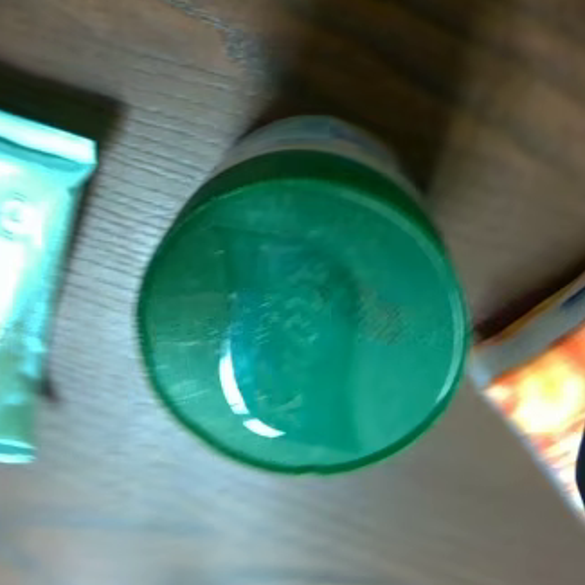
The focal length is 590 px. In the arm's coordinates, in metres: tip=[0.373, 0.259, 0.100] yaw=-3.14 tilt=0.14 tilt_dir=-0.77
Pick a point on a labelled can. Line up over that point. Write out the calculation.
Labelled can: pixel (301, 312)
Going straight down, the gripper lands at: (275, 416)
Gap right in the image ~ 0.004 m
Gap up in the image ~ 0.021 m
Image right, in the arm's axes = (cos(yaw), sin(yaw)) = (cos(-3.14), sin(-3.14)) = (-1.000, -0.002)
Image up, in the arm's axes = (-sin(yaw), cos(yaw)) = (0.002, -1.000)
Move = gap right * image right + gap up * image up = 0.004 * (-1.000, -0.002) + 0.021 * (0.002, -1.000) = (-0.004, -0.021) m
Target = tip + move = (0.373, 0.259) + (-0.004, -0.021) = (0.369, 0.238) m
Length of the move = sqrt((-0.004)**2 + (-0.021)**2) = 0.021 m
Already lined up (within 0.02 m)? 0.021 >= 0.02, so no
